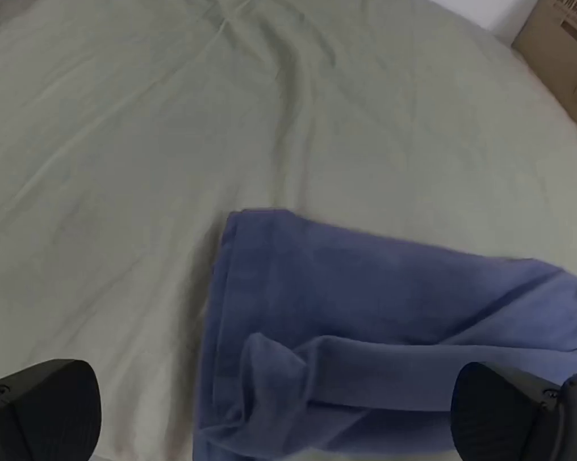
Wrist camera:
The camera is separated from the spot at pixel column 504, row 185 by 32 centimetres.
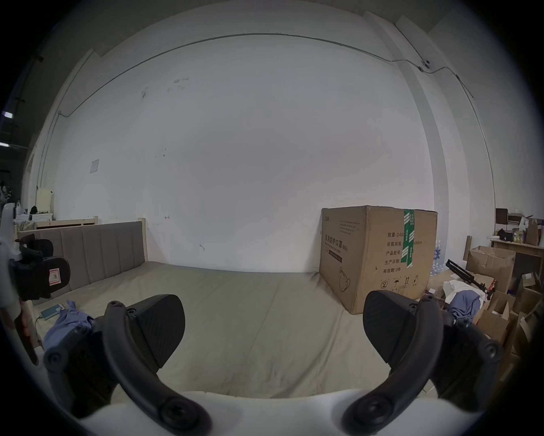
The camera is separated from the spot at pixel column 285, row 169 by 119 centimetres.
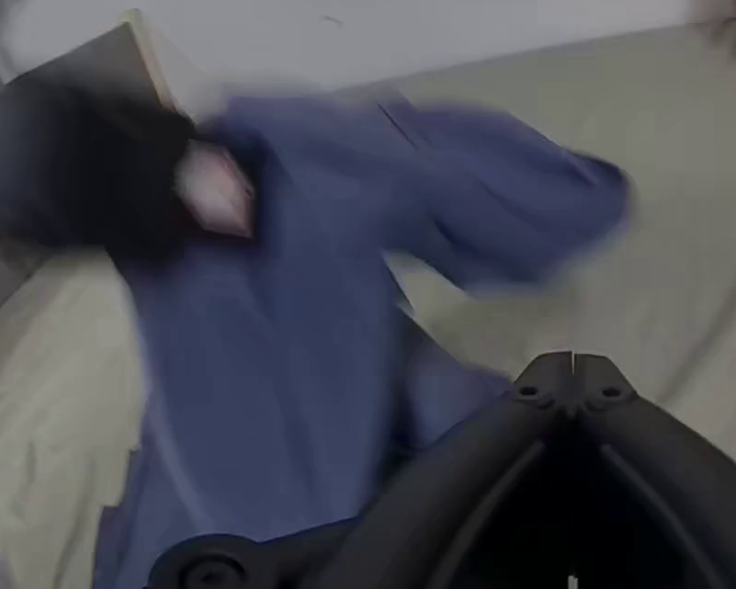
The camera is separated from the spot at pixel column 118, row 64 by 126 centimetres.
